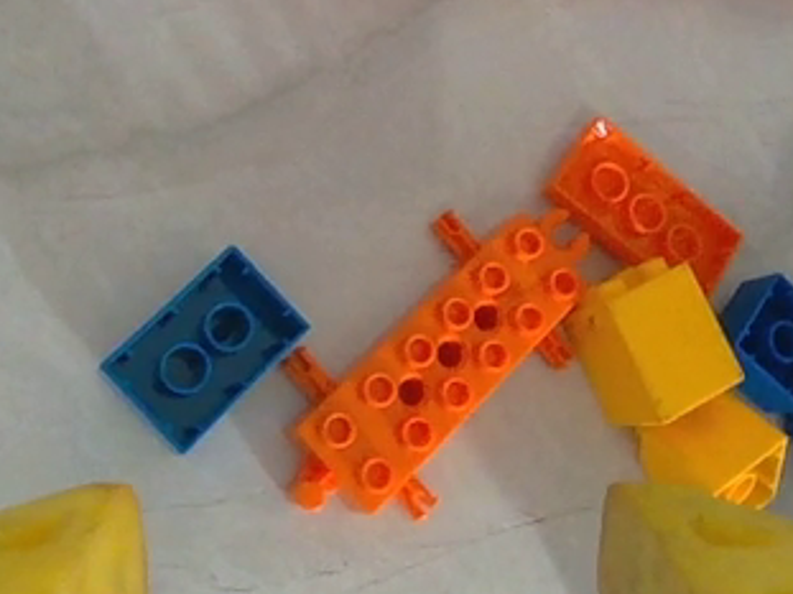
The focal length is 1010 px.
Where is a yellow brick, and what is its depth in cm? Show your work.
Location: (720, 449)
Edge pixels: (658, 426), (780, 462)
Size in the image = √((780 - 658)² + (462 - 426)²) = 127 px
Physical size ≈ 4.0 cm
Depth = focal length × physical size / size in the image = 1010 × 4.0 / 127 = 31.8 cm
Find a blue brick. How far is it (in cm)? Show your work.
Location: (228, 325)
Edge pixels: (141, 409), (272, 285)
Size in the image = √((272 - 141)² + (409 - 285)²) = 180 px
Physical size ≈ 4.7 cm
Depth = focal length × physical size / size in the image = 1010 × 4.7 / 180 = 26.4 cm
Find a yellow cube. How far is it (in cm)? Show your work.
Location: (659, 360)
Edge pixels: (616, 275), (682, 411)
Size in the image = √((682 - 616)² + (411 - 275)²) = 151 px
Physical size ≈ 4.3 cm
Depth = focal length × physical size / size in the image = 1010 × 4.3 / 151 = 28.8 cm
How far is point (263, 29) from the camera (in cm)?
32.0
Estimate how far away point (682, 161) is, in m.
0.351
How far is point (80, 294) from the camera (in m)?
0.281
